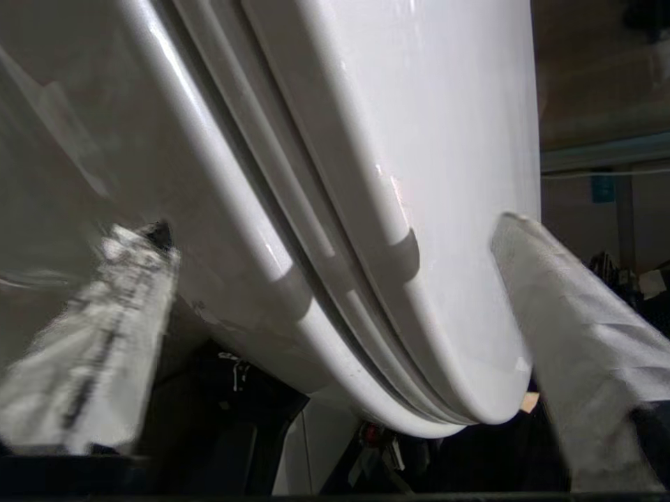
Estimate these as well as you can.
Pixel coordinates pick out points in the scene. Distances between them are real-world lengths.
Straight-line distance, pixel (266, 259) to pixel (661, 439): 11 cm.
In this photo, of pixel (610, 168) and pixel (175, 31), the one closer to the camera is pixel (175, 31).
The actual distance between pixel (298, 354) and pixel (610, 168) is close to 116 cm.
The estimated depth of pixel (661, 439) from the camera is 7 cm.
